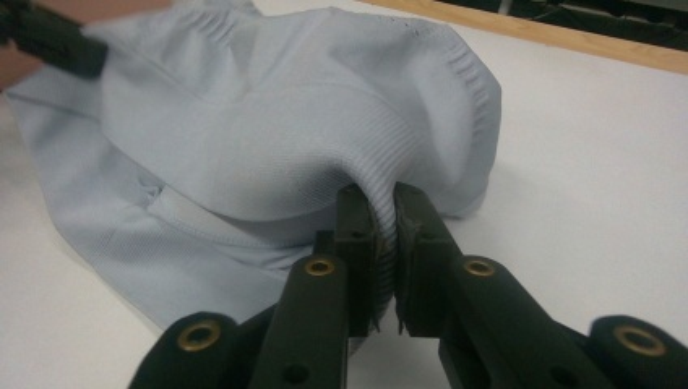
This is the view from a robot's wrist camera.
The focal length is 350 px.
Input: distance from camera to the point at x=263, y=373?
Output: 4.8 centimetres
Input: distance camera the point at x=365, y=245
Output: 7.8 centimetres
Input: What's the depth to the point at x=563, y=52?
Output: 34.7 centimetres
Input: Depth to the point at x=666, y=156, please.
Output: 25.0 centimetres
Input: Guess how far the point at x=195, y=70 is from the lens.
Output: 20.4 centimetres
